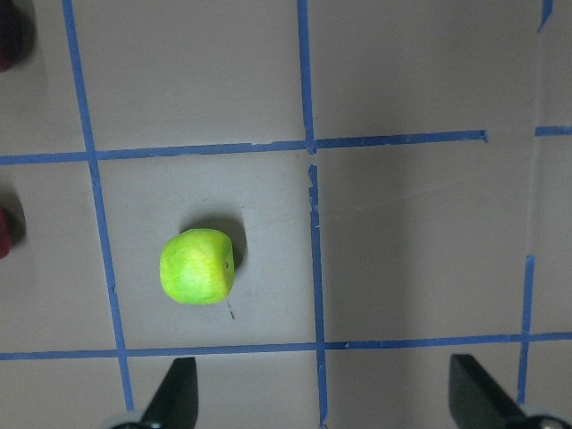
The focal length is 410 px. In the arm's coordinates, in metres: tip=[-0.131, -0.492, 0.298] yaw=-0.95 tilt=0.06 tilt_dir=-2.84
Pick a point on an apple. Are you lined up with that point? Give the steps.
Apple: pixel (197, 263)
Going straight down, the gripper lands at: (306, 220)
Error right in the picture ~ -0.106 m
Error up in the picture ~ -0.026 m
Picture right, in the arm's axes = (cos(yaw), sin(yaw)) = (cos(-0.95), sin(-0.95)) = (0.582, -0.813)
Picture up, in the arm's axes = (-sin(yaw), cos(yaw)) = (0.813, 0.582)
Move = error right * picture right + error up * picture up = -0.106 * (0.582, -0.813) + (-0.026) * (0.813, 0.582) = (-0.083, 0.071) m
New position = tip + move = (-0.131, -0.492) + (-0.083, 0.071) = (-0.214, -0.421) m
Distance to move = sqrt((-0.083)**2 + 0.071**2) = 0.109 m
Lined up (within 0.02 m)? 0.109 >= 0.02, so no
